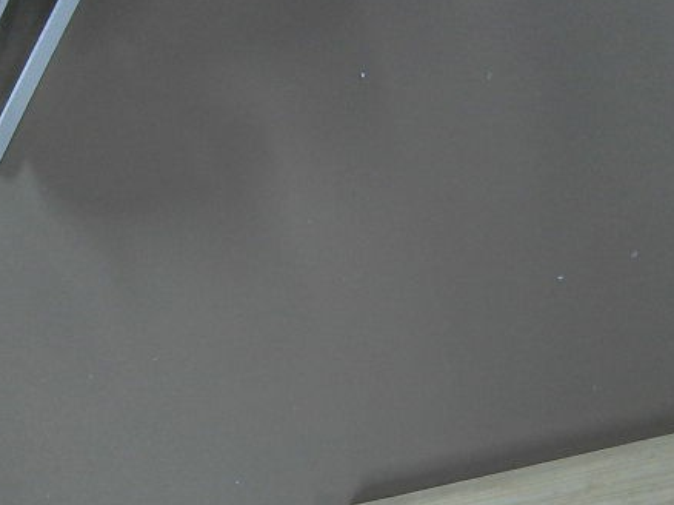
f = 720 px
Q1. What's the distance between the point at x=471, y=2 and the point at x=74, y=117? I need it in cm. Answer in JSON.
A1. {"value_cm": 20.3}

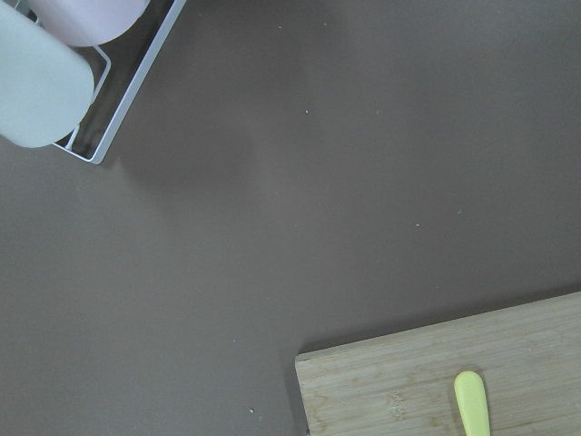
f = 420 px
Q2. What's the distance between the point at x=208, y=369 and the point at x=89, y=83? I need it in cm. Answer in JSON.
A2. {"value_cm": 24.3}

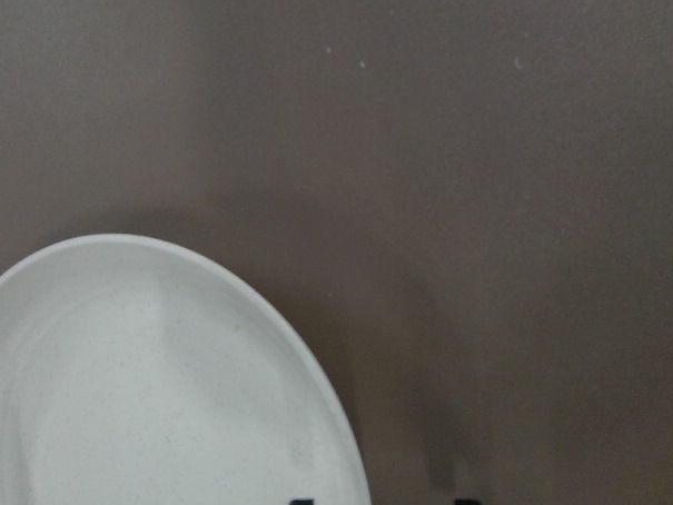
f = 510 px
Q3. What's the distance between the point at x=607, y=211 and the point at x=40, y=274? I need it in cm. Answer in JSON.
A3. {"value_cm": 19.8}

